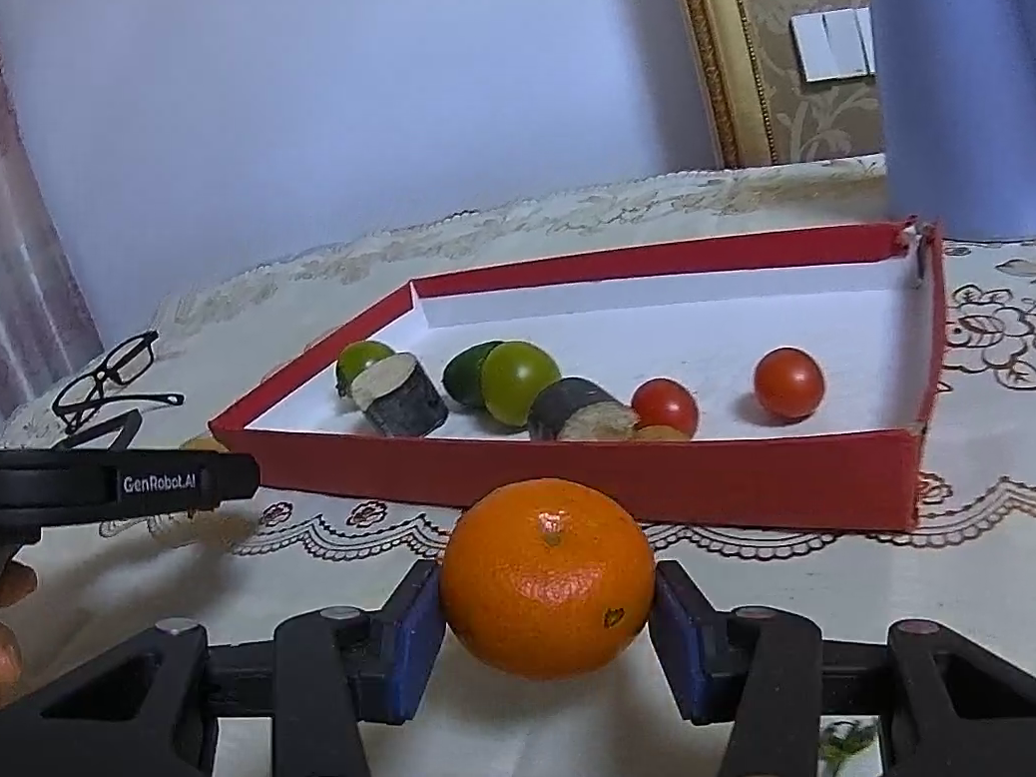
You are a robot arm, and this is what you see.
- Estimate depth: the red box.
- about 383 millimeters
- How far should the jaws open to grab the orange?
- about 36 millimeters
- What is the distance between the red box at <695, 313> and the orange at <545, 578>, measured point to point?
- about 287 millimeters
